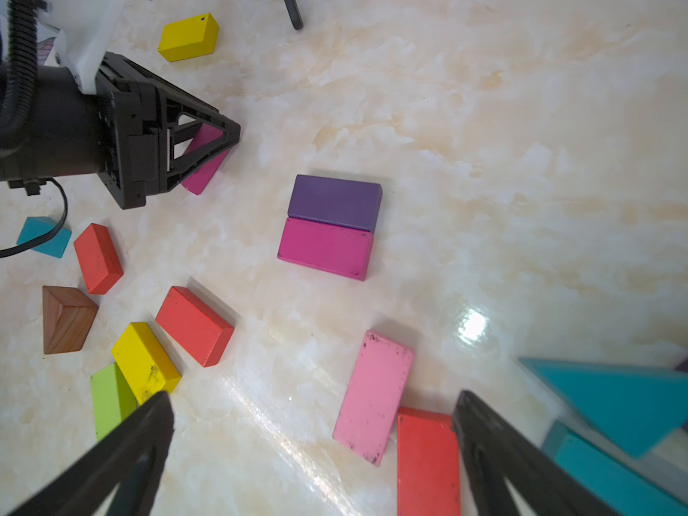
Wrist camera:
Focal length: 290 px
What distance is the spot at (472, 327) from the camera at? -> about 17.4 centimetres
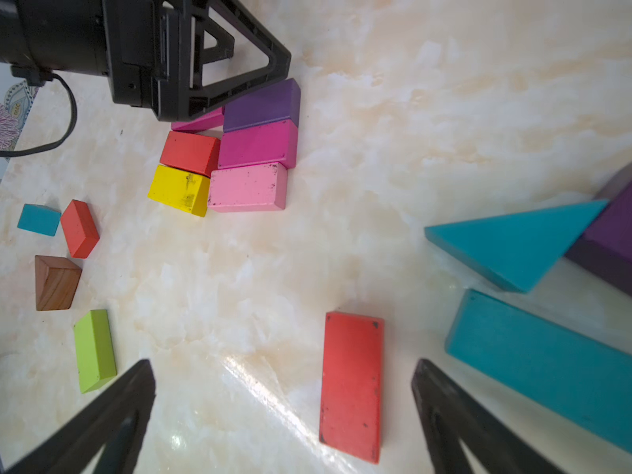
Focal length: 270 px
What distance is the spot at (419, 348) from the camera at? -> about 14.7 centimetres
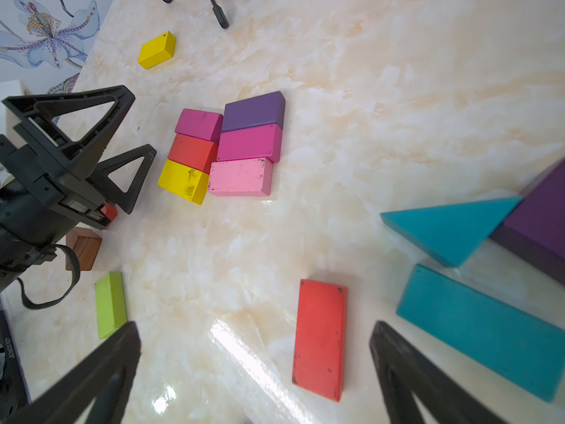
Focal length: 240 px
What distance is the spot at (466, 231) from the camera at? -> about 12.7 centimetres
